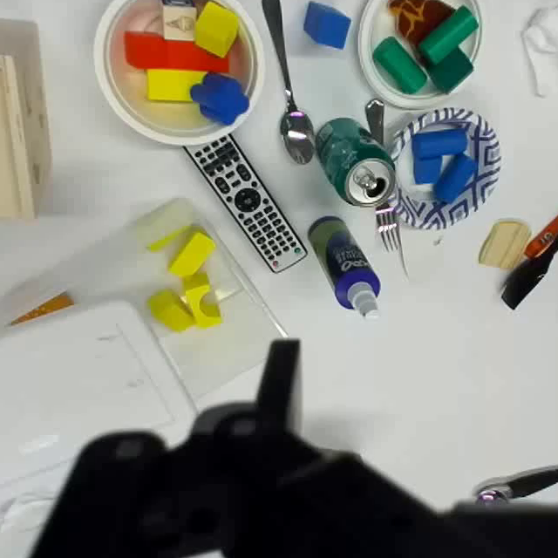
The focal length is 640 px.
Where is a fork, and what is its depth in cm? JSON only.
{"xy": [375, 108], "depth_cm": 72.7}
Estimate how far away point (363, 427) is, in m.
0.995
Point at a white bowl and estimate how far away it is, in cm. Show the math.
Position in the image: (173, 124)
Endpoints: (94, 60), (263, 60)
Apparent size = 263 - 94 = 169 px
Real size ≈ 15.3 cm
Distance from the camera = focal length × real size / apparent size = 640 × 15.3 / 169 = 57.9 cm
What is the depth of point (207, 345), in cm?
82.8
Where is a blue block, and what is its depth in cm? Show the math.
Position in the image: (324, 21)
Endpoints: (305, 19), (348, 31)
Apparent size = √((348 - 305)² + (31 - 19)²) = 45 px
Real size ≈ 4.6 cm
Distance from the camera = focal length × real size / apparent size = 640 × 4.6 / 45 = 65.4 cm
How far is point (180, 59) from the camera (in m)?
0.611
